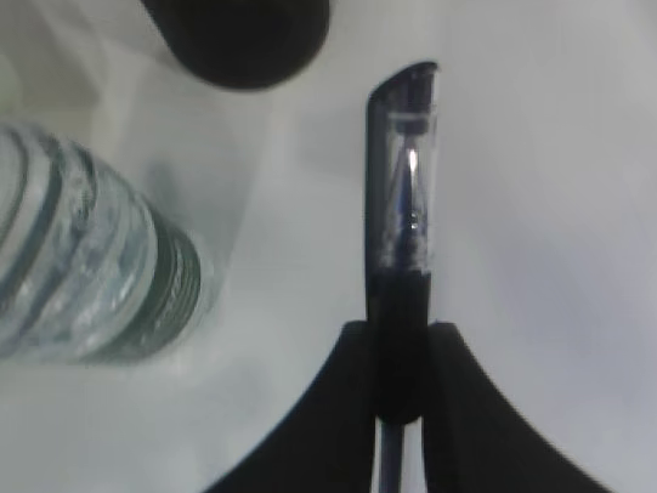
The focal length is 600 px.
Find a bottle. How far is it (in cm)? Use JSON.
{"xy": [238, 5], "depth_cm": 21.6}
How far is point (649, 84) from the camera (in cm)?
28.8
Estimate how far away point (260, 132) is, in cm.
27.3
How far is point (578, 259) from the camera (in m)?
0.268
